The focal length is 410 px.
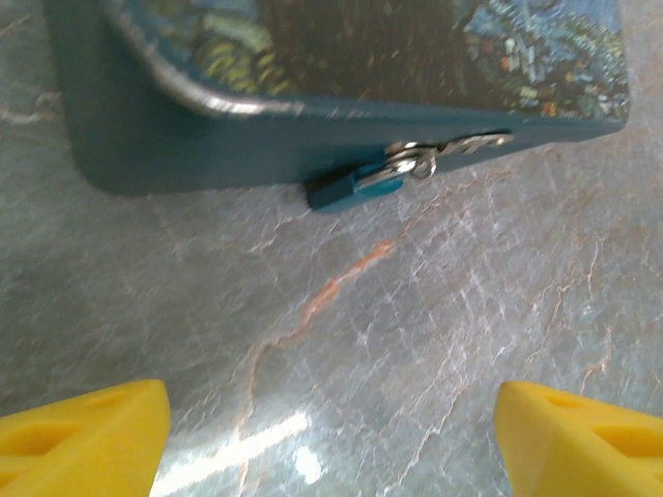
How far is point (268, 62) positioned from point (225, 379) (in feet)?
0.323

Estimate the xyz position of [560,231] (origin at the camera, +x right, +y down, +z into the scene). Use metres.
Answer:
(0.156, -0.012, 0.270)

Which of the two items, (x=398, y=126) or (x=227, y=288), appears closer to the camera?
(x=398, y=126)

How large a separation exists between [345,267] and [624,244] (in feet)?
0.984

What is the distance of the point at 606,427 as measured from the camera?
0.070m

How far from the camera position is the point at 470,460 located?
0.194 meters

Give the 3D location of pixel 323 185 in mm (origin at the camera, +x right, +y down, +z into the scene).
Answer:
(-1, -23, 150)

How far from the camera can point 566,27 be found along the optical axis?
11.9 cm

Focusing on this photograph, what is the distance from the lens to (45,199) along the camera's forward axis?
0.102 meters

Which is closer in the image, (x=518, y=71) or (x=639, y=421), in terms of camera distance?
(x=639, y=421)

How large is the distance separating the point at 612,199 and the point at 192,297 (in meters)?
0.349

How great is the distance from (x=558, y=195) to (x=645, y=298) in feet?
0.567

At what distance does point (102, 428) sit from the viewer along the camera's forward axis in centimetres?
6.9

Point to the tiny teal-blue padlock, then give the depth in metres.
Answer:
[357, 186], 0.127 metres

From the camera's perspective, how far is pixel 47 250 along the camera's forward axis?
3.98 inches

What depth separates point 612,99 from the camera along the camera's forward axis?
13.7 cm

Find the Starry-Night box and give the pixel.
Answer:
(207, 145)

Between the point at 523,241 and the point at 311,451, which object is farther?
the point at 523,241

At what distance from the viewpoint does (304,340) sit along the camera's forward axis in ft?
0.472
